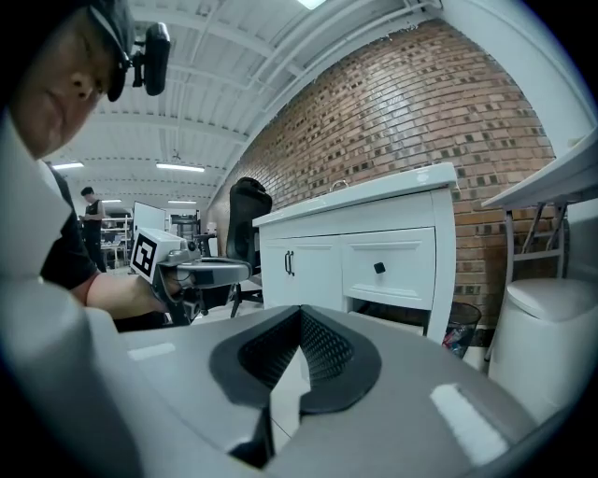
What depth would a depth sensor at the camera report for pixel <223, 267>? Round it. 0.18 m
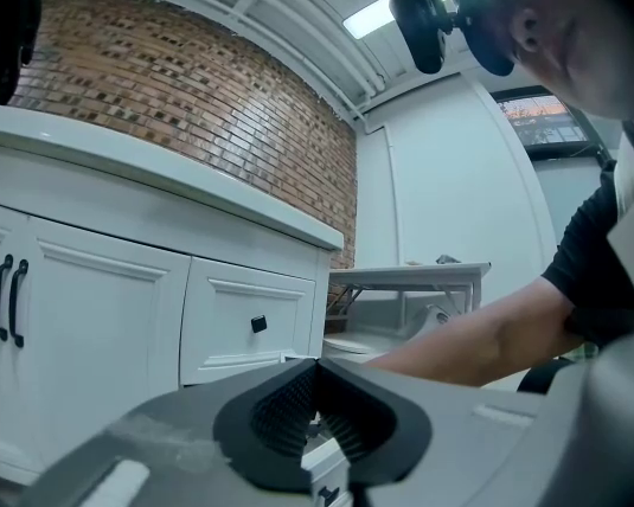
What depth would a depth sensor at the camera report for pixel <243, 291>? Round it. 0.32 m
